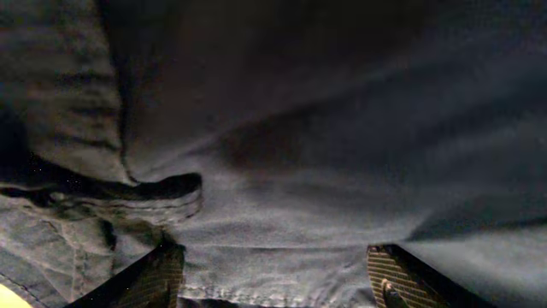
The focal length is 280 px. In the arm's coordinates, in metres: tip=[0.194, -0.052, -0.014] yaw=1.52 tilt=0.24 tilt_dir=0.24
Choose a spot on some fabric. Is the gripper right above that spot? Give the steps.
Fabric: pixel (273, 213)
Going straight down, the gripper lands at: (271, 246)
Gap right in the picture ≈ 0.001 m
Gap up in the picture ≈ 0.020 m
Picture right, in the arm's axes = (cos(yaw), sin(yaw)) = (cos(1.52), sin(1.52)) = (0.051, 0.999)
Picture up, in the arm's axes = (-sin(yaw), cos(yaw)) = (-0.999, 0.051)
Move = gap right * picture right + gap up * picture up = 0.001 * (0.051, 0.999) + 0.020 * (-0.999, 0.051) = (-0.020, 0.002) m
Target = tip + move = (0.194, -0.052) + (-0.020, 0.002) = (0.174, -0.050) m
Distance to move = sqrt((-0.020)^2 + 0.002^2) = 0.02010 m
Lined up (within 0.02 m)? 0.02010 >= 0.02, so no
